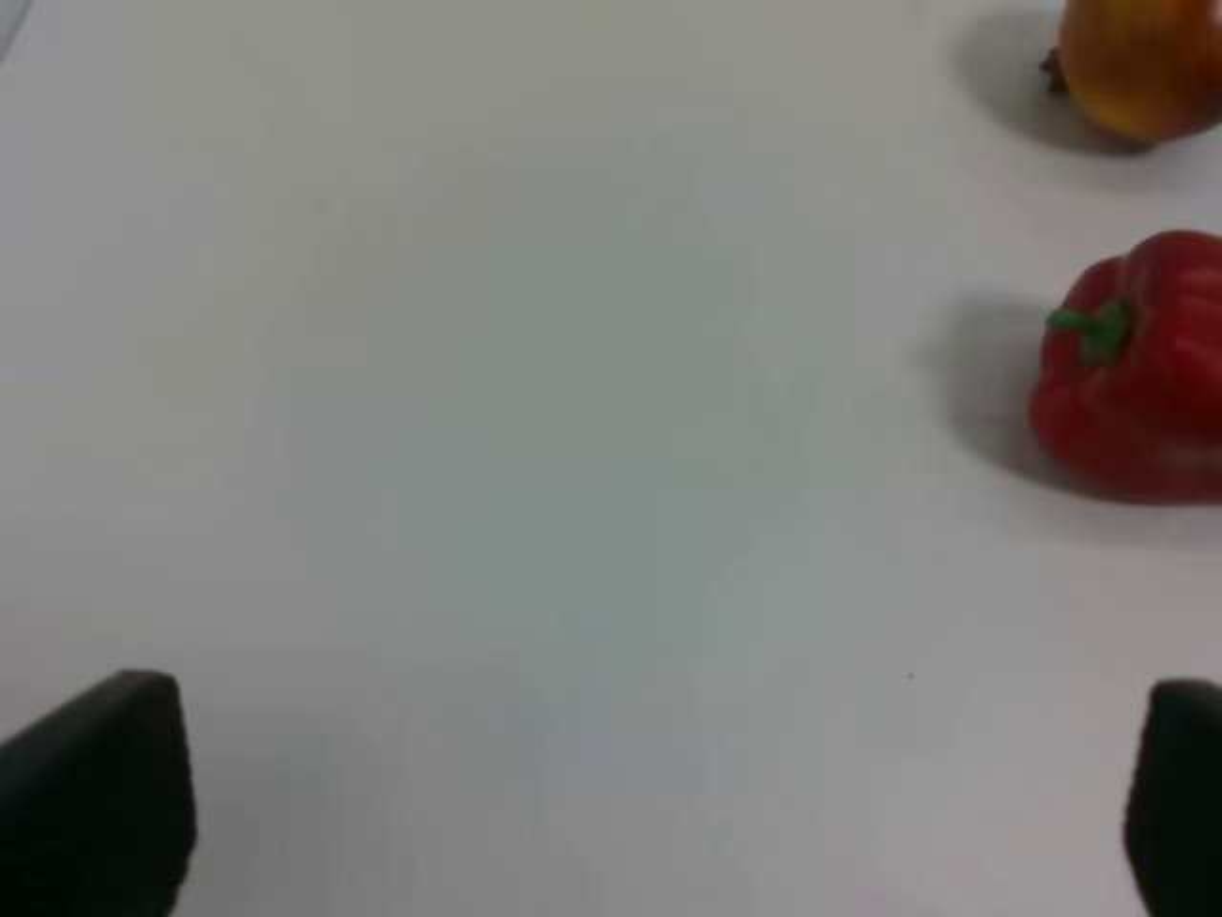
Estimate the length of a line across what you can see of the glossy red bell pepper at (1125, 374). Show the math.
Actual size ≈ 6.9 cm
Edges: (1125, 256), (1125, 497)
Apparent size = 497 - 256 = 241 px
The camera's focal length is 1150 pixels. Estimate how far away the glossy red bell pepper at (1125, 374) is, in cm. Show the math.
Depth = focal length × actual size / apparent size = 1150 × 6.9 / 241 = 32.9 cm
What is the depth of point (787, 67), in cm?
43.6
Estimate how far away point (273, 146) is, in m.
0.401
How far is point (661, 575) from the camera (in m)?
0.335
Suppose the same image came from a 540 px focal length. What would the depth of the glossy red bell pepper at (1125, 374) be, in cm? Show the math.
Depth = focal length × actual size / apparent size = 540 × 6.9 / 241 = 15.5 cm
